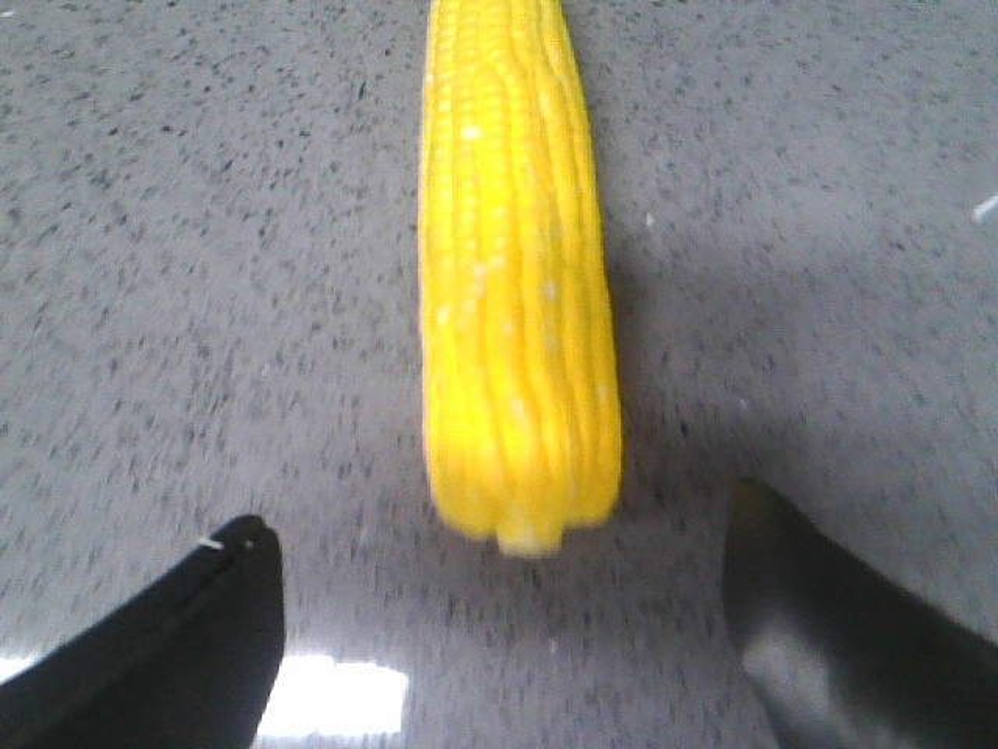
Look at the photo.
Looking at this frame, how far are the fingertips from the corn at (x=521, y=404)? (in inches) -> 2.5 inches
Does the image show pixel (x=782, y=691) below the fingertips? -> yes
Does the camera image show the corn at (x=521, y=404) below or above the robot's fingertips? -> above
